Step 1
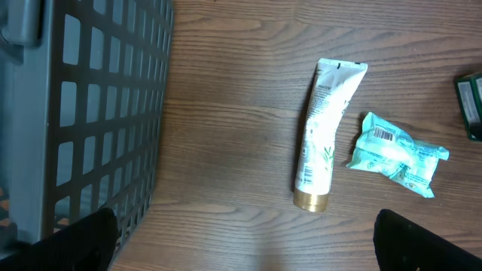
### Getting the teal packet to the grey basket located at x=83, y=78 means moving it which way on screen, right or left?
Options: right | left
left

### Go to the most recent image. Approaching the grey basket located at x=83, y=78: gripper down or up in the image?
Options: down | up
up

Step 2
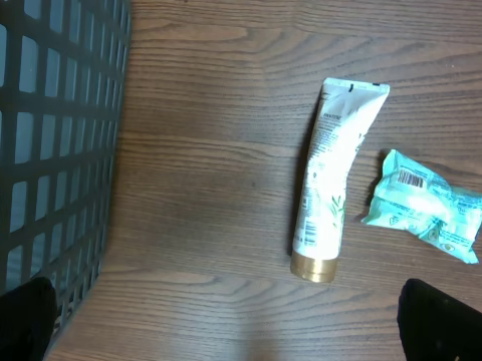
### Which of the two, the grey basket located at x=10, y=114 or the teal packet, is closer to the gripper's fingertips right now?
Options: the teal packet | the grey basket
the grey basket

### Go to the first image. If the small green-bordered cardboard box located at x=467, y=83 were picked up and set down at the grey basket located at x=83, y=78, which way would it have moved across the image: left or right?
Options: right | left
left

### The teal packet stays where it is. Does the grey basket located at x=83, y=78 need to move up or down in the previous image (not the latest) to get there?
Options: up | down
down

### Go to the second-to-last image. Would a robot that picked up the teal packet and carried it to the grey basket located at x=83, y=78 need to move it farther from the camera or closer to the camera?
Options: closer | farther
closer

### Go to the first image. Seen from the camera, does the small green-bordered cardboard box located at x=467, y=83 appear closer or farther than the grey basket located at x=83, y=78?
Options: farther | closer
farther

